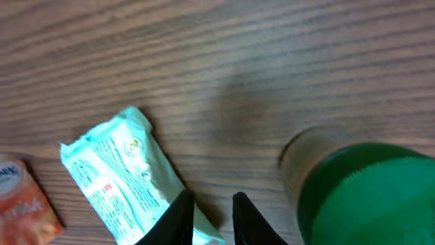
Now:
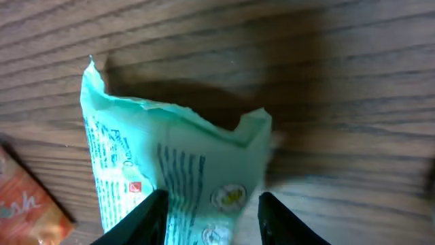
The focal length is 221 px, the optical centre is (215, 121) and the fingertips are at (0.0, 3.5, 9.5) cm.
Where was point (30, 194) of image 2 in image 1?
[37, 199]
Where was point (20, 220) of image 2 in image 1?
[28, 217]
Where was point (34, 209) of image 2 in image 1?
[38, 211]
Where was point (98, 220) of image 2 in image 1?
[85, 222]
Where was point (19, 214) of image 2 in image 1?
[28, 211]
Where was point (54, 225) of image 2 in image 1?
[50, 225]
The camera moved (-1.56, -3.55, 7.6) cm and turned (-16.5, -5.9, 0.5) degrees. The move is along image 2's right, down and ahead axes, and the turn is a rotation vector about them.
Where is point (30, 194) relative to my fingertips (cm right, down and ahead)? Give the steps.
In image 1: (37, 199)
Lens distortion: small
Corrected for the turn = (37, 199) rotated by (16.5, 5.9, -0.5) degrees = (80, 131)
Shift in y = 131 − 194 = -63 px
Pixels from centre = 131 − 121 = 10 px
Depth = (focal length × move down − pixels from centre × move ahead) ÷ shift = (221 × (-3.55) − 10 × 7.6) ÷ (-63) = (-784.55 − 76) ÷ (-63) = -860.55 ÷ (-63) = 13.7 cm
Right of the camera ≈ -11.6 cm
Down from the camera ≈ 4.6 cm
From the fingertips = (right, down, depth) − fingertips = (-11.6, 4.6, 13.7) − (0.0, 3.5, 9.5) = (-11.6, 1.1, 4.2) cm
Would the fingertips close on that exact spot? no
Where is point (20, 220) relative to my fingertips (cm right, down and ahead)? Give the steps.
In image 1: (28, 217)
Lens distortion: small
Corrected for the turn = (28, 217) rotated by (16.5, 5.9, -0.5) degrees = (76, 145)
Shift in y = 145 − 220 = -75 px
Pixels from centre = 145 − 121 = 24 px
Depth = (focal length × move down − pixels from centre × move ahead) ÷ shift = (221 × (-3.55) − 24 × 7.6) ÷ (-75) = (-784.55 − 182.4) ÷ (-75) = -966.95 ÷ (-75) = 12.9 cm
Right of the camera ≈ -11.5 cm
Down from the camera ≈ 5.9 cm
From the fingertips = (right, down, depth) − fingertips = (-11.5, 5.9, 12.9) − (0.0, 3.5, 9.5) = (-11.5, 2.4, 3.4) cm
Would the fingertips close on that exact spot? no
